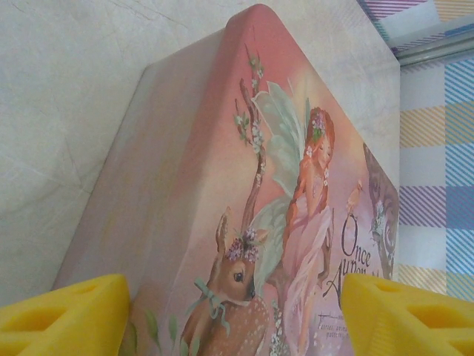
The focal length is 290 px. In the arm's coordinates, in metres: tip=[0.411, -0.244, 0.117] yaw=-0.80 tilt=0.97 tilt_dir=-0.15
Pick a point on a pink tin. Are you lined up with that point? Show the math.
Pink tin: pixel (244, 185)
Going straight down, the gripper lands at: (218, 285)
Error right in the image ≈ 0.014 m
Error up in the image ≈ 0.034 m
Image right, in the arm's axes = (cos(yaw), sin(yaw)) = (cos(-0.80), sin(-0.80)) = (0.697, -0.717)
Image up, in the arm's axes = (-sin(yaw), cos(yaw)) = (0.717, 0.697)
Move = error right * image right + error up * image up = 0.014 * (0.697, -0.717) + 0.034 * (0.717, 0.697) = (0.034, 0.014) m
New position = tip + move = (0.411, -0.244) + (0.034, 0.014) = (0.445, -0.230) m
Length of the move = sqrt(0.034^2 + 0.014^2) = 0.037 m
Lined up (within 0.02 m)? 0.037 >= 0.02, so no
